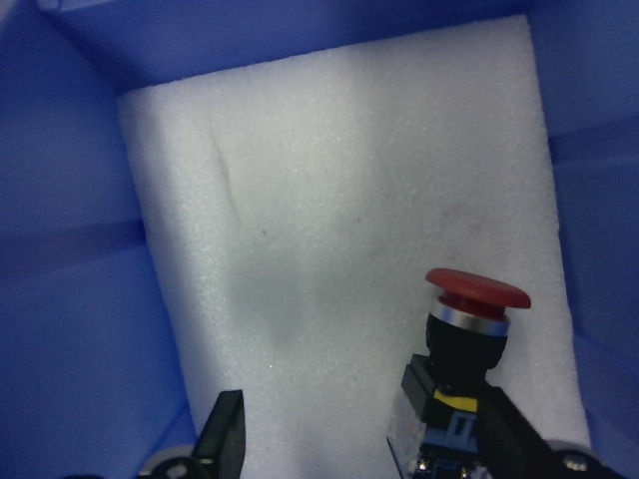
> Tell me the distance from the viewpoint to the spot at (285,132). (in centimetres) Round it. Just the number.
20
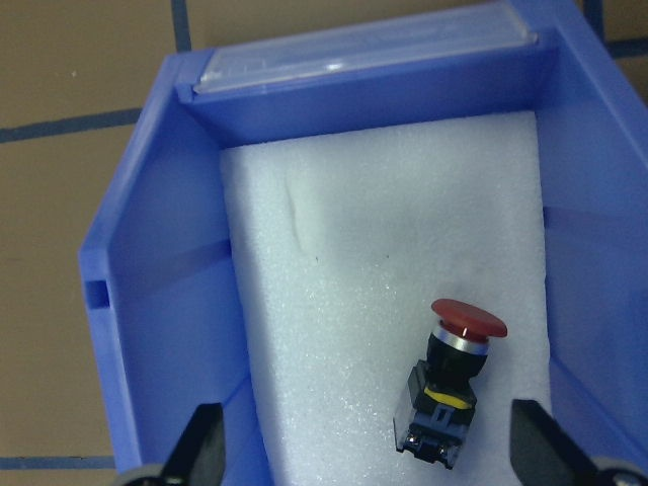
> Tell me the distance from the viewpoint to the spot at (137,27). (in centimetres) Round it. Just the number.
29
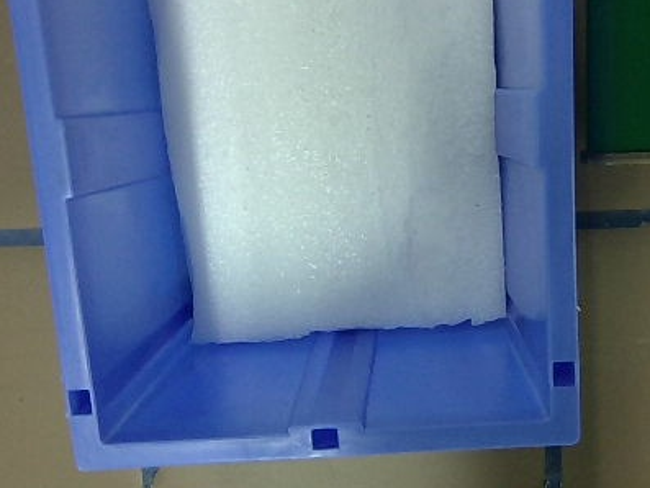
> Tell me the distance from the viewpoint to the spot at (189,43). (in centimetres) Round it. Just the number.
39
